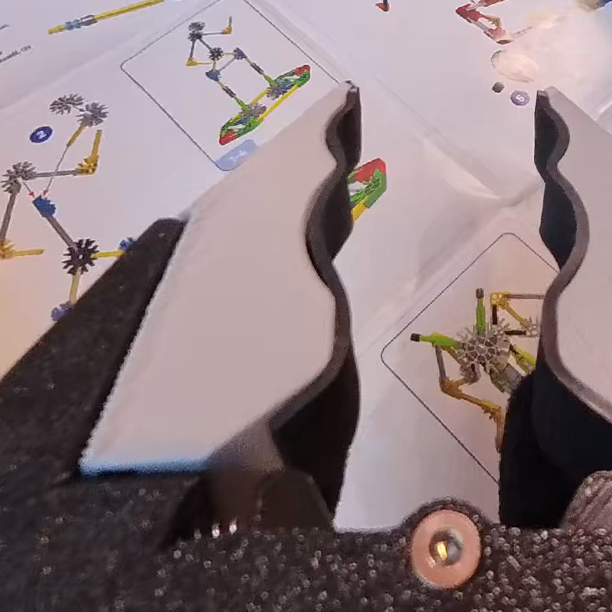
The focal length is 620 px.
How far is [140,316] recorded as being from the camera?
8.8 centimetres

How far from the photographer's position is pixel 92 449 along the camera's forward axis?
2.98 inches

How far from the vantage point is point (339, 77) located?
21.3 cm

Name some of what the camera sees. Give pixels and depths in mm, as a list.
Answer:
- large white instruction sheet (438,187): 192 mm

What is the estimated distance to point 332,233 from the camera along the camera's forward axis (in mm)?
104

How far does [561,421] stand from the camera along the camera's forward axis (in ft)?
0.241

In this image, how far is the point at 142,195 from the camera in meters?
0.208
